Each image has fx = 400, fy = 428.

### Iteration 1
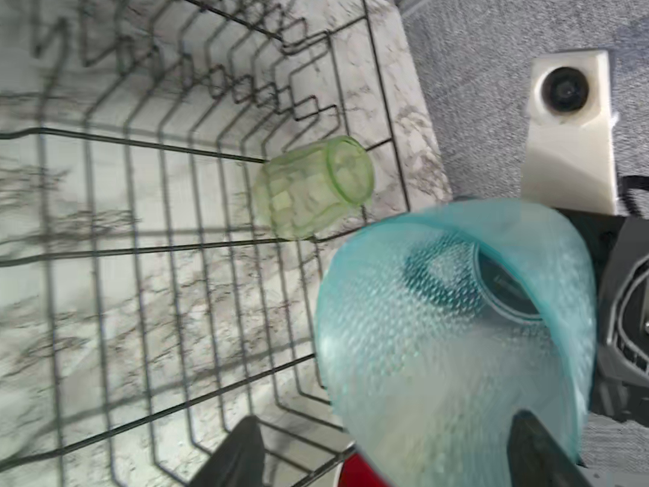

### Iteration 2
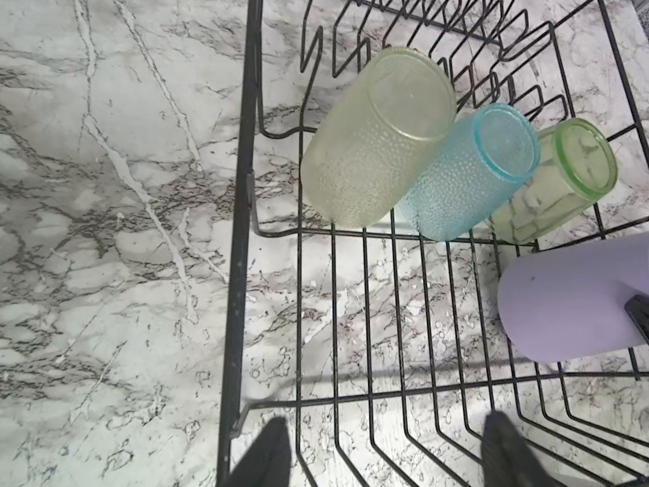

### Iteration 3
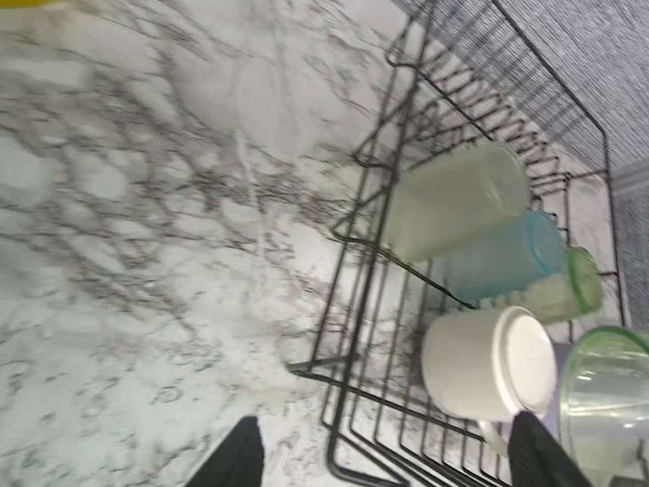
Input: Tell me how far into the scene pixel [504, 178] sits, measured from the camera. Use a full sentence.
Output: From where the picture was taken, pixel [504, 178] is about 28.3 cm away.
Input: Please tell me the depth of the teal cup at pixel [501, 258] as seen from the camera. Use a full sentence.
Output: The depth of the teal cup at pixel [501, 258] is 33.3 cm.
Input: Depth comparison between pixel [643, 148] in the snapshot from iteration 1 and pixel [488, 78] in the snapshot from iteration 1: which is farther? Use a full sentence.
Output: Between pixel [643, 148] in the snapshot from iteration 1 and pixel [488, 78] in the snapshot from iteration 1, the greater distance from the camera belongs to pixel [488, 78] in the snapshot from iteration 1.
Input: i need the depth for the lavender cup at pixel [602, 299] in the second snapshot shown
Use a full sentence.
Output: The lavender cup at pixel [602, 299] in the second snapshot shown is at a depth of 24.1 cm.
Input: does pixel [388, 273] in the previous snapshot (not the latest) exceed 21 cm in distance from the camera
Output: Yes
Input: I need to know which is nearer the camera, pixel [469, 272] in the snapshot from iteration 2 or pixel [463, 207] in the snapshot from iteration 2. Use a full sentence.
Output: Of pixel [463, 207] in the snapshot from iteration 2 and pixel [469, 272] in the snapshot from iteration 2, the one nearer the lens is pixel [463, 207] in the snapshot from iteration 2.
